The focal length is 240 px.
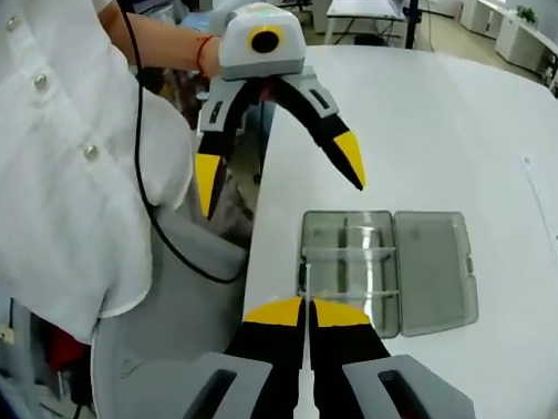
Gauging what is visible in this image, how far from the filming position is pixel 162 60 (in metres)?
0.246

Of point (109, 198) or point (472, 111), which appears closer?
point (109, 198)

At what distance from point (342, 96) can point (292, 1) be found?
3209mm

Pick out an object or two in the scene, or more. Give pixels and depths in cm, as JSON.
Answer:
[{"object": "box", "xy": [384, 268], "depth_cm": 28.2}]

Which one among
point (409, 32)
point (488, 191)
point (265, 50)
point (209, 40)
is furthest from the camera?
point (409, 32)

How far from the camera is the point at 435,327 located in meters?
0.206

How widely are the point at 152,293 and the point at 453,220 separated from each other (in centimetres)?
39.3

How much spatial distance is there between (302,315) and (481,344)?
31.8 centimetres

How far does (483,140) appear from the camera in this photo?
34.0 centimetres

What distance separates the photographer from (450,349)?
0.680ft

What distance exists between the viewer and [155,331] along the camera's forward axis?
210mm

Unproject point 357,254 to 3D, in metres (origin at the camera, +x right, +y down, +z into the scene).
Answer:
(0.098, 0.058, 0.283)

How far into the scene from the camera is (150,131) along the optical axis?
0.687 ft

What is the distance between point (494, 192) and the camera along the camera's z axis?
0.287 meters

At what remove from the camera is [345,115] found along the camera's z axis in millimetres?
431

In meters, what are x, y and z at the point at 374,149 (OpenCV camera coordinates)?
(0.168, -0.106, 0.379)

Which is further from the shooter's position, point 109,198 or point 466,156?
point 466,156

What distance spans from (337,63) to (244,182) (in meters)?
0.852
